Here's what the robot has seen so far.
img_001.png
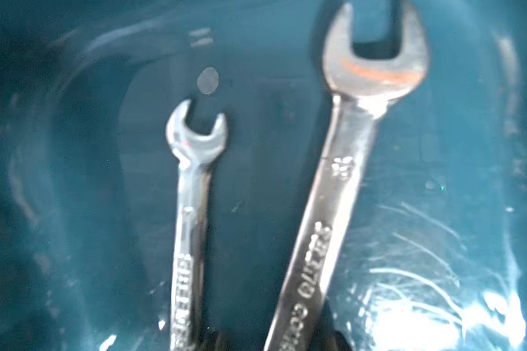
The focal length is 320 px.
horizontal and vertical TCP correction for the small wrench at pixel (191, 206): 25 millimetres to the left, 37 millimetres up
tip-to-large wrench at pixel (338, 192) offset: 16 millimetres to the right, 43 millimetres up, 12 millimetres forward
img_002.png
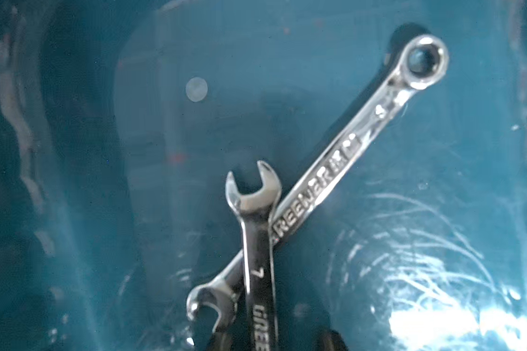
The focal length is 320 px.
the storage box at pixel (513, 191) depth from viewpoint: 83 millimetres
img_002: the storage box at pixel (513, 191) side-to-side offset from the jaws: 62 millimetres to the right
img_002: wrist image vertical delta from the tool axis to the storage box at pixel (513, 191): 45 millimetres up
